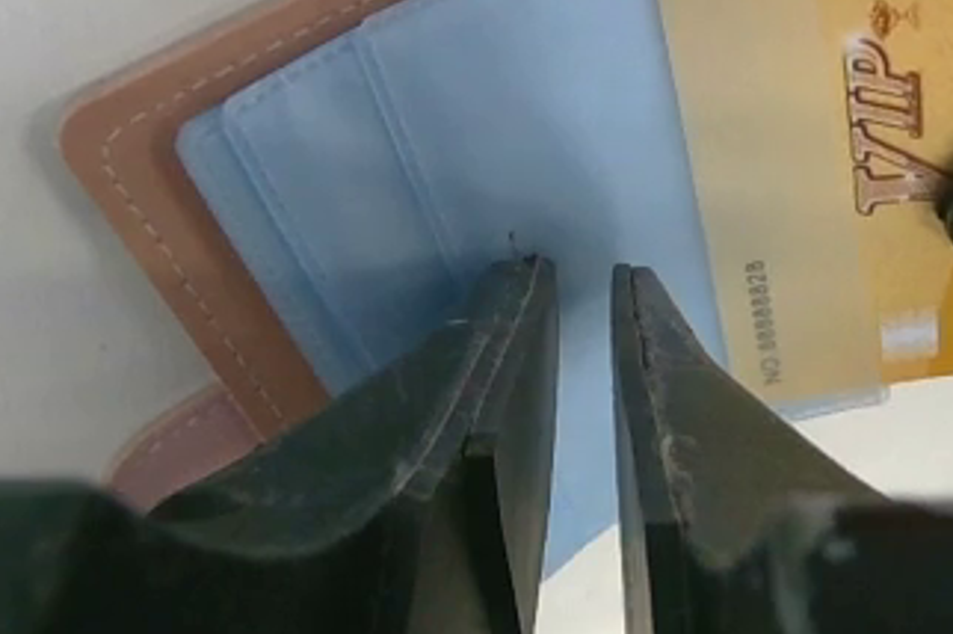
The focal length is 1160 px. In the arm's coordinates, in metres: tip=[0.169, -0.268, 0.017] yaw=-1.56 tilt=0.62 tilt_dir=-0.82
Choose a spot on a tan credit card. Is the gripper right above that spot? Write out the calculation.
Tan credit card: pixel (871, 19)
Where the gripper would land: (564, 264)
Gap right in the image: about 0.038 m
Gap up in the image: about 0.031 m
Image right, in the arm's axes = (cos(yaw), sin(yaw)) = (cos(-1.56), sin(-1.56)) = (0.011, -1.000)
Image up, in the arm's axes = (-sin(yaw), cos(yaw)) = (1.000, 0.011)
Move = gap right * image right + gap up * image up = 0.038 * (0.011, -1.000) + 0.031 * (1.000, 0.011) = (0.031, -0.038) m
New position = tip + move = (0.169, -0.268) + (0.031, -0.038) = (0.200, -0.306) m
Length of the move = sqrt(0.031^2 + (-0.038)^2) = 0.049 m
Lined up (within 0.02 m)? 0.049 >= 0.02, so no
